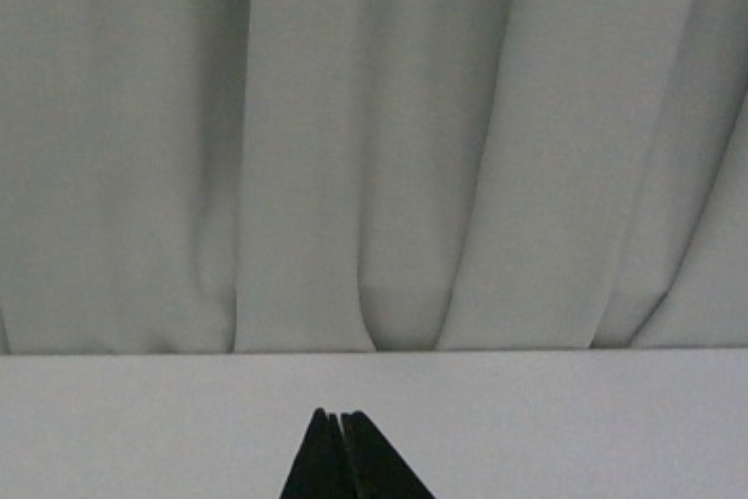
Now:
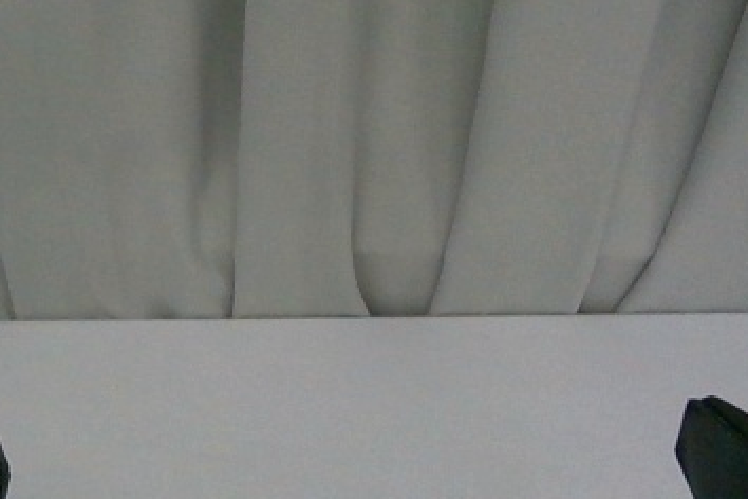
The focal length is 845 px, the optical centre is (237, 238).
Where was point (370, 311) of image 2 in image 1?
[376, 347]
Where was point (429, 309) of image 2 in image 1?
[437, 345]
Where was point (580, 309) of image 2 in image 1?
[592, 344]
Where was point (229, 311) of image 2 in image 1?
[230, 347]
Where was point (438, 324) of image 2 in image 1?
[446, 360]
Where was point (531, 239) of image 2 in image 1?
[544, 274]
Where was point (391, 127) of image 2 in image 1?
[400, 159]
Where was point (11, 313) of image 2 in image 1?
[6, 348]
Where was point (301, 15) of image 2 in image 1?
[306, 45]
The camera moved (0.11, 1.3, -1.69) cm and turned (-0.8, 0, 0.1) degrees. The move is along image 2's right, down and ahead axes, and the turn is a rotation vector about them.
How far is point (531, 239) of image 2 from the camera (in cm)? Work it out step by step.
Same point in image 1: (544, 274)
Lens distortion: small
Corrected for the turn = (544, 274) rotated by (0.8, 0, -0.1) degrees = (544, 262)
Shift in y = 262 - 239 = 23 px
Pixels from centre = 262 - 238 = 24 px
Depth = (focal length * move down - pixels from centre * move ahead) / shift = (845 * 1.3 - 24 * (-1.69)) / 23 = (1098.5 - (-40.56)) / 23 = 1139.06 / 23 = 49.5 cm
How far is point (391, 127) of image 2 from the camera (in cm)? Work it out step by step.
Same point in image 1: (400, 159)
Lens distortion: small
Corrected for the turn = (400, 159) rotated by (0.8, 0, -0.1) degrees = (400, 147)
Shift in y = 147 - 127 = 20 px
Pixels from centre = 147 - 238 = -91 px
Depth = (focal length * move down - pixels from centre * move ahead) / shift = (845 * 1.3 - (-91) * (-1.69)) / 20 = (1098.5 - 153.79) / 20 = 944.71 / 20 = 47.2 cm
